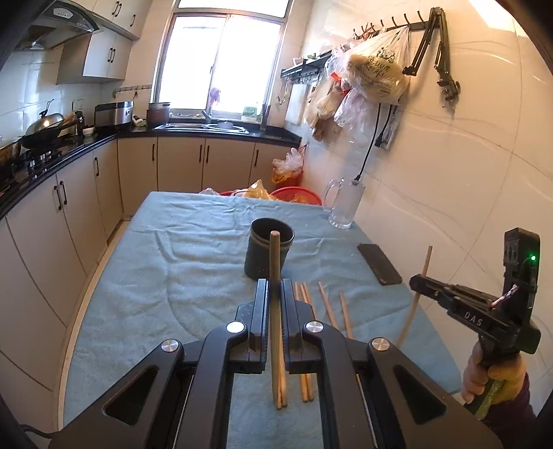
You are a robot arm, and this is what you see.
- Say the depth of the red basket near (297,194). In centimetres, please. No need to be exact.
= 115
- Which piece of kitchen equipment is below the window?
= The sink.
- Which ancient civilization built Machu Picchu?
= Machu Picchu was built by the Inca in the 15th century.
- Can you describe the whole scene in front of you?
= You are looking at a kitchen with a table covered in a blue-grey cloth, with a dark cup and several thin wooden sticks on it. Cabinets with a black countertop run along the left and back walls, and there is a bright window at the back. On the right, a hand holds a black gripper with a wooden stick, and plastic bags hang from a rack on the wall.
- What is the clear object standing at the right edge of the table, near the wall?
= It is a clear pitcher with a handle.
- How far back from the lens is the wooden chopstick near (275,269) in centimetres? No need to be exact.
= 12
